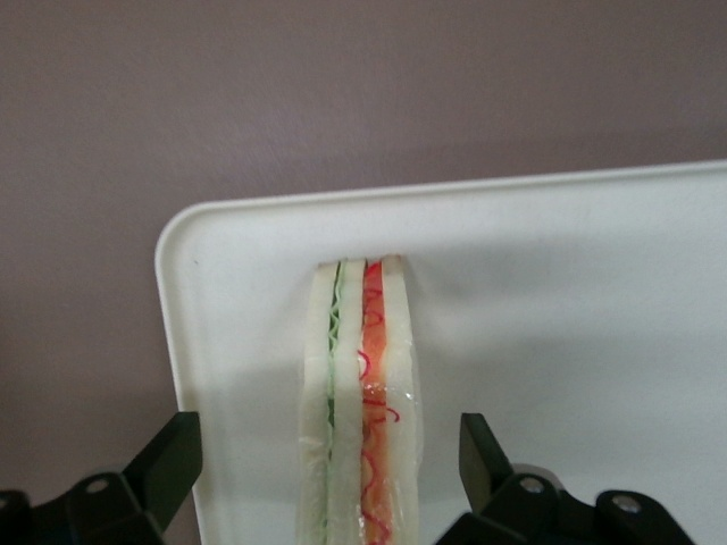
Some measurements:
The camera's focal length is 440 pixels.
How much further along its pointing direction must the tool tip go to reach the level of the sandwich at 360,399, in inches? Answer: The sandwich at 360,399 is 0.6 inches ahead.
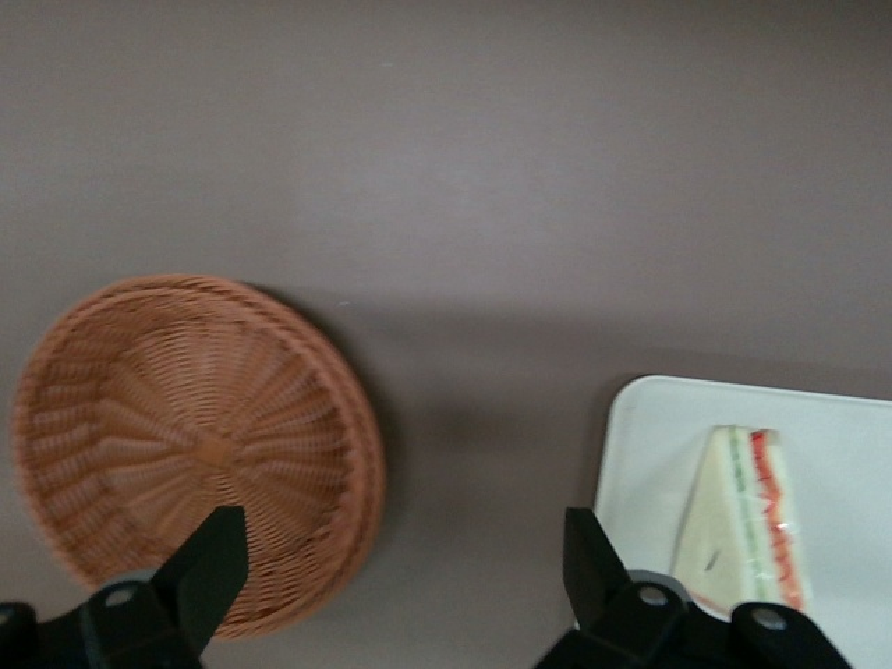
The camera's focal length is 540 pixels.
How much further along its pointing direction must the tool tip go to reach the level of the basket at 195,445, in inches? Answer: The basket at 195,445 is 11.0 inches ahead.
